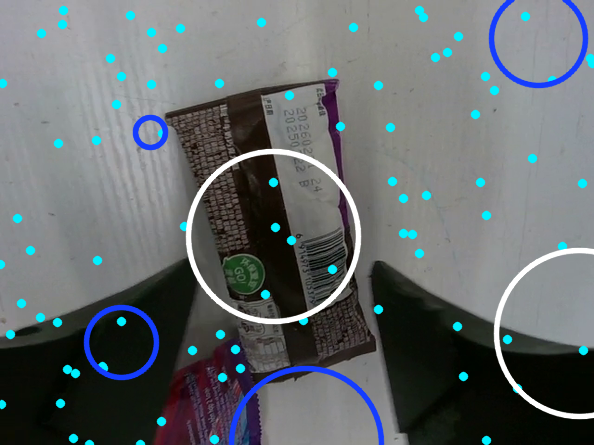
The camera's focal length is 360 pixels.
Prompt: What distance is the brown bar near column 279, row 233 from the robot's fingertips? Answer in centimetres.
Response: 2.6

